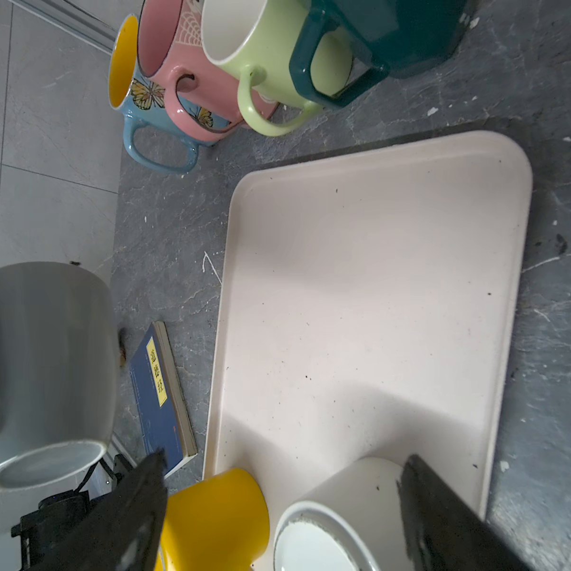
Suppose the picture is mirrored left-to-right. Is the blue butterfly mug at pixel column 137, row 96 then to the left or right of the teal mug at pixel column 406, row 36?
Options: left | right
right
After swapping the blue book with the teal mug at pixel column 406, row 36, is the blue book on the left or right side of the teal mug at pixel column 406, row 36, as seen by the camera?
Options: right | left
right
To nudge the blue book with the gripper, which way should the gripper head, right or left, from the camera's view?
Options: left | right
left
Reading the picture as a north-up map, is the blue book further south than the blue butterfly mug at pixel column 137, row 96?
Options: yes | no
yes
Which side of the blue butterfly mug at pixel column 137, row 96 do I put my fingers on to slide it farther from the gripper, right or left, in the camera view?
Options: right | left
right
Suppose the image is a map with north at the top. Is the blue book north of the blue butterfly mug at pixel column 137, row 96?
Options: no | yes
no
